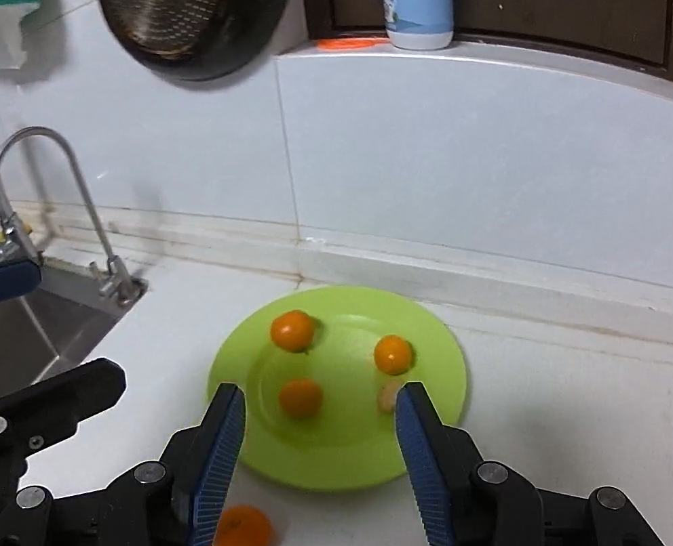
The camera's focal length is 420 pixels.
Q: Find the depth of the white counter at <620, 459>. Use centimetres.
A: From the viewpoint of this photo, the white counter at <620, 459> is 25.9 centimetres away.
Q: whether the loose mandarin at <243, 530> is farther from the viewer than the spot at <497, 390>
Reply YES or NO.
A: NO
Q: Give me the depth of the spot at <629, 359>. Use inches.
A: The camera is separated from the spot at <629, 359> by 13.3 inches.
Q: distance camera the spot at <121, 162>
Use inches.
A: The spot at <121, 162> lies at roughly 19.1 inches from the camera.
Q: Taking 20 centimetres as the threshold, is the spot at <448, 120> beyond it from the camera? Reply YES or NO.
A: YES
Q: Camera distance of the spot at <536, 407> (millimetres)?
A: The camera is separated from the spot at <536, 407> by 314 millimetres.
